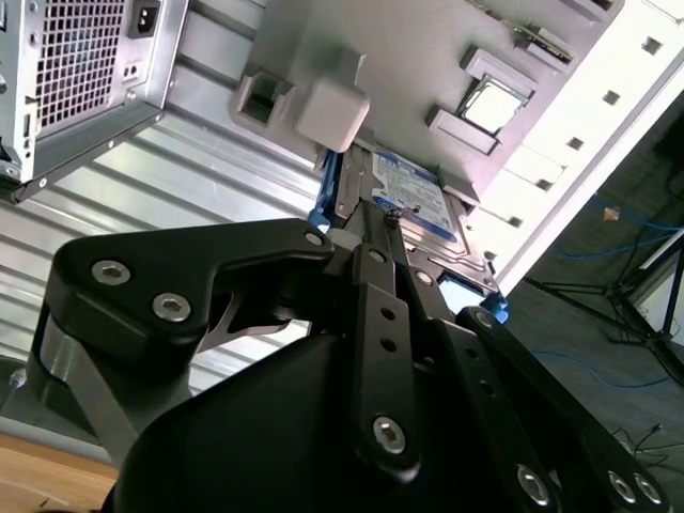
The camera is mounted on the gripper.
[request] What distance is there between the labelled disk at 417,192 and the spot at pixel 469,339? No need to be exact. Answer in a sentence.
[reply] The straight-line distance between the labelled disk at 417,192 and the spot at pixel 469,339 is 20 centimetres.
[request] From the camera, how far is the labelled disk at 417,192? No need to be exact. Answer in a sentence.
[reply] The labelled disk at 417,192 appears at a camera distance of 29 centimetres.
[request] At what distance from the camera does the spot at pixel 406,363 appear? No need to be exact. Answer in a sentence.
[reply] The camera depth at the spot at pixel 406,363 is 8 centimetres.
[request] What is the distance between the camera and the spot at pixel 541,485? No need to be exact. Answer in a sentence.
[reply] Seen from the camera, the spot at pixel 541,485 lies at a depth of 7 centimetres.
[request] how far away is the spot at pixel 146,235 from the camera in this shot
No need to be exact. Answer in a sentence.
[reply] Along the camera's viewing axis, the spot at pixel 146,235 is 9 centimetres out.
